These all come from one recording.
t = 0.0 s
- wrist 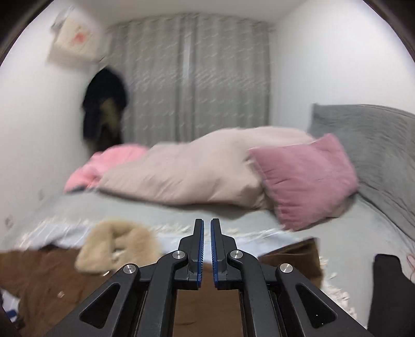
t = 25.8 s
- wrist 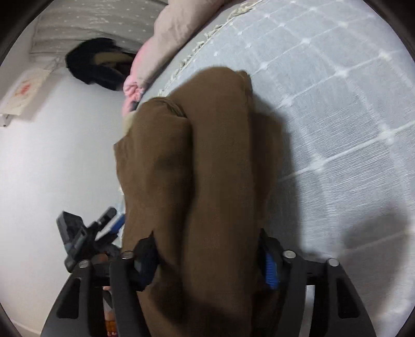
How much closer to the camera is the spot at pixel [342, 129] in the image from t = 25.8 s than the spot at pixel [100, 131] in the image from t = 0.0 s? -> 156 cm
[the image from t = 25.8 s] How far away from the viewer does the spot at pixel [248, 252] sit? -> 8 cm
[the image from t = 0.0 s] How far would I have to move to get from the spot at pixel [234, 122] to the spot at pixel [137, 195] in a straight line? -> 193 cm
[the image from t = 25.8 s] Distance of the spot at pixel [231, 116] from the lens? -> 10 cm
